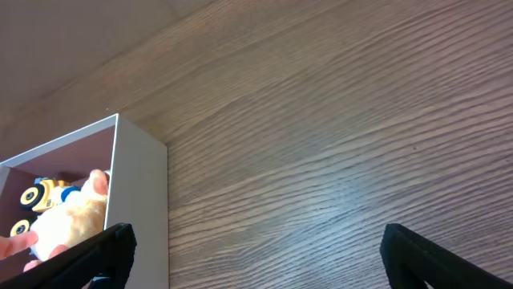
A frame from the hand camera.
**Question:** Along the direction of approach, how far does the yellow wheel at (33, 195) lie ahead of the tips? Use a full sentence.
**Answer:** Along the gripper's pointing direction, the yellow wheel at (33, 195) lies ahead of the fingertips by 19.9 cm.

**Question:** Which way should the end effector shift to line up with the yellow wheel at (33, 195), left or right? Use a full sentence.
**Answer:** The yellow wheel at (33, 195) is positioned to the gripper's left.

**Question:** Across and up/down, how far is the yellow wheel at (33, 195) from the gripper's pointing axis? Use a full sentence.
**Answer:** To line the gripper up with the yellow wheel at (33, 195) in its own frame, it should move 28.5 cm left and 12.7 cm down.

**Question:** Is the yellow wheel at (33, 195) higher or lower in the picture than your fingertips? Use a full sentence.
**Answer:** In the picture, the yellow wheel at (33, 195) appears higher than the fingertips.

